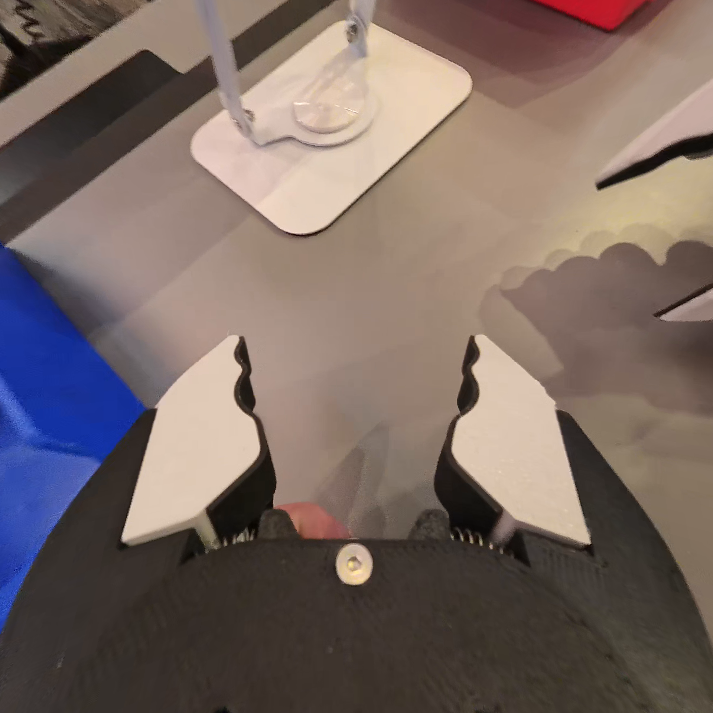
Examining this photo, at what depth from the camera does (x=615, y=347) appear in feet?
0.64

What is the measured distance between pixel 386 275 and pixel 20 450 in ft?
0.93

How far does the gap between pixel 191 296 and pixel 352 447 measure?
16.9 centimetres

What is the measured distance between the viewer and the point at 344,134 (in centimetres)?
25.5

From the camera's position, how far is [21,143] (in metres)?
0.30

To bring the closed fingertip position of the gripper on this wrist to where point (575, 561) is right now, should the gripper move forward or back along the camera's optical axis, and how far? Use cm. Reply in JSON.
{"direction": "back", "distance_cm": 9.0}

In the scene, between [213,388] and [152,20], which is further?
[152,20]

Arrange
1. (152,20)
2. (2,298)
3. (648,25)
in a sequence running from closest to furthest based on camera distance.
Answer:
(2,298), (648,25), (152,20)

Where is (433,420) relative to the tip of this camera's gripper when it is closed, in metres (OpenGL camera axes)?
(0.049, -0.051, -0.049)

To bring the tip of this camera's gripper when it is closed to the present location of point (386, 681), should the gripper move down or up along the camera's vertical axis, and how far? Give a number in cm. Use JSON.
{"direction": "down", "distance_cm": 5.2}

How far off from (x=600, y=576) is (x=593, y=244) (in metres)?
0.24

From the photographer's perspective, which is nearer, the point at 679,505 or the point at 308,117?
the point at 679,505

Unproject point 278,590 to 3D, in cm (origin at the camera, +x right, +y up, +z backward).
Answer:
(-1.2, -3.6, -4.6)

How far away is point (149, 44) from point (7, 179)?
0.21 metres

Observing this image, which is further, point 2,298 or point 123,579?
point 2,298

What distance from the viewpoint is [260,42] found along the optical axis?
1.026 feet

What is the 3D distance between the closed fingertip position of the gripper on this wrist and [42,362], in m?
0.16

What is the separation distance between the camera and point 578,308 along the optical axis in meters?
0.20

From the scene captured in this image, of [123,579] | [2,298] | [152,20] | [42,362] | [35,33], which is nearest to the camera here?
[123,579]

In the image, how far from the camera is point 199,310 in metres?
0.23

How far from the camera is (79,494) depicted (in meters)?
0.06

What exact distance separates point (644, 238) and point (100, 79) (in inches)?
20.98

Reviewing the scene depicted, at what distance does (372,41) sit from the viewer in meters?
0.29

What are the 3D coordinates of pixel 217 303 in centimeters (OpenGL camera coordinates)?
(-10.7, 4.1, -22.9)

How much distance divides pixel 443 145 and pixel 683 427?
0.26 meters

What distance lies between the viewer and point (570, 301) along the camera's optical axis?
205 mm

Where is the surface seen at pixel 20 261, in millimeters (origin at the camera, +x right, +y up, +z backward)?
(-289, 81, -257)
